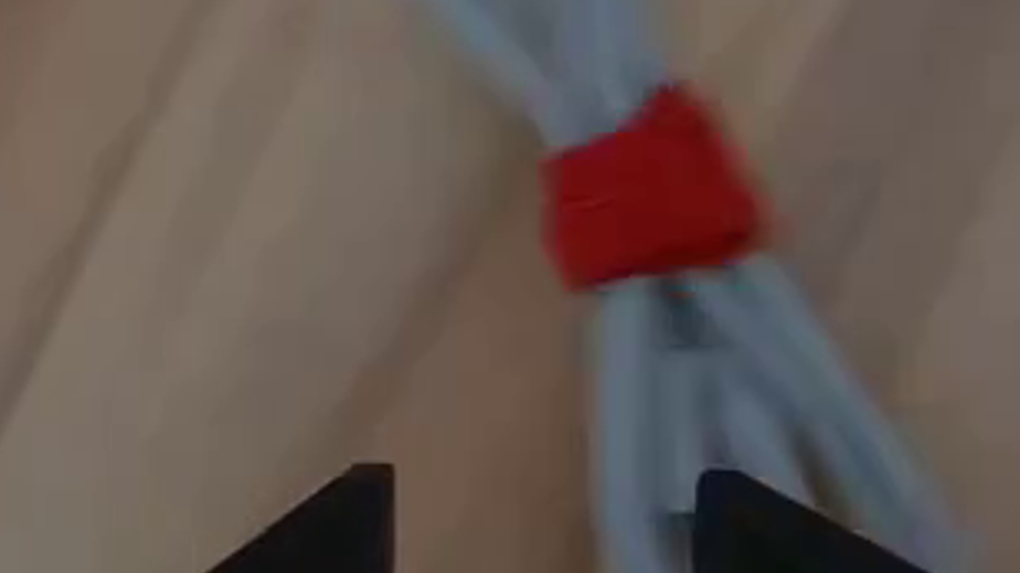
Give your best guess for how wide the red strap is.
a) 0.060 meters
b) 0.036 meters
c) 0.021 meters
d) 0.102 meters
c)
